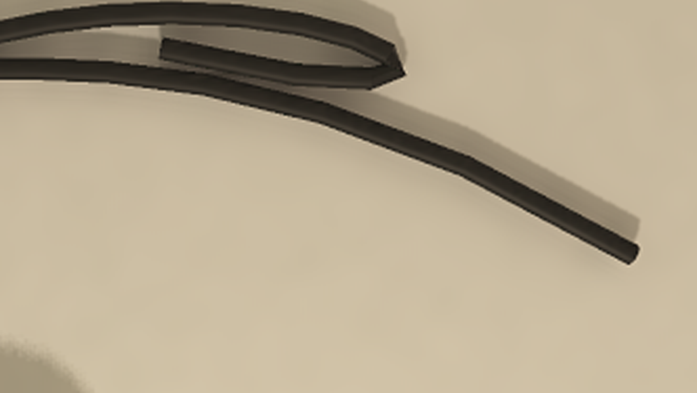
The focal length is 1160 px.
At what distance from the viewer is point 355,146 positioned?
35.4 cm

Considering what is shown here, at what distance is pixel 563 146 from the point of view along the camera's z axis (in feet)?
1.174

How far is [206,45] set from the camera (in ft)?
1.130

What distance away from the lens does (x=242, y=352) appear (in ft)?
1.211

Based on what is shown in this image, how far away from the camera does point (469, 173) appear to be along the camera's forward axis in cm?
35.2

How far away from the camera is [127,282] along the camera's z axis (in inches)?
14.23

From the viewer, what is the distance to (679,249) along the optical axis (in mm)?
368

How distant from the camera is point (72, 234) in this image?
357 mm

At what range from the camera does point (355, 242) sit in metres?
0.362
